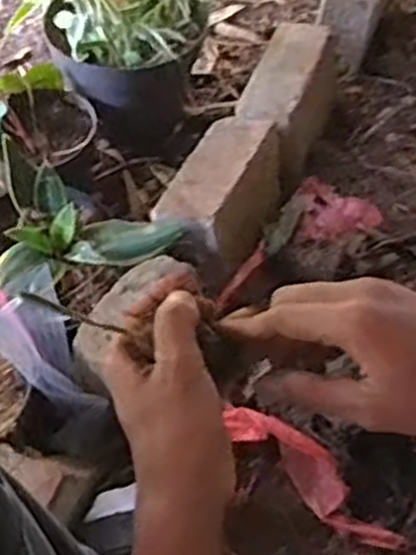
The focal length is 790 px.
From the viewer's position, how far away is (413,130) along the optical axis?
3.879ft

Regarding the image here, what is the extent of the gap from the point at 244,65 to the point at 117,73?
28.6 centimetres

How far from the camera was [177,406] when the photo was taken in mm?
416

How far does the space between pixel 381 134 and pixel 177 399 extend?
851mm

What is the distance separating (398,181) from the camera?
109.8 centimetres

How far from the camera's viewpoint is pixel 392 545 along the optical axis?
785mm

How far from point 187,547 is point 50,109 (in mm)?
720

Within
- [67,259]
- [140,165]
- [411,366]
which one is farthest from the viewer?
[140,165]

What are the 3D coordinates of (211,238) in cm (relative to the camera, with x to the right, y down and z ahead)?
(0.3, -4.3, 88.0)

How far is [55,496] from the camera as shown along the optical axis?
0.697m

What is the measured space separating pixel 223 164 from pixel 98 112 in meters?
0.218

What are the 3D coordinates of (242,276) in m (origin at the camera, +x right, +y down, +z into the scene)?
(0.040, -0.001, 0.949)

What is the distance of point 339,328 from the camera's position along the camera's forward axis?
0.406 metres

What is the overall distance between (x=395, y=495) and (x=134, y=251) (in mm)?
356

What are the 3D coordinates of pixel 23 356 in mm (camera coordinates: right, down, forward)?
(-178, 76, 751)

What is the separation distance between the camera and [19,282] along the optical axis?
30.64 inches

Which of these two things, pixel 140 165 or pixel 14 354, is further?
pixel 140 165

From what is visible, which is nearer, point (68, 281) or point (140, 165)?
point (68, 281)

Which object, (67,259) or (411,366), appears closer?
(411,366)

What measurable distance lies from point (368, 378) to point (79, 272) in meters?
0.514

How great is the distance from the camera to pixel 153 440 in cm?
41.5

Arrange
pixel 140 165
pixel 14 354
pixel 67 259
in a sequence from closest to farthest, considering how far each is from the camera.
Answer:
pixel 14 354 < pixel 67 259 < pixel 140 165

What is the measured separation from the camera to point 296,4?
133.5 cm
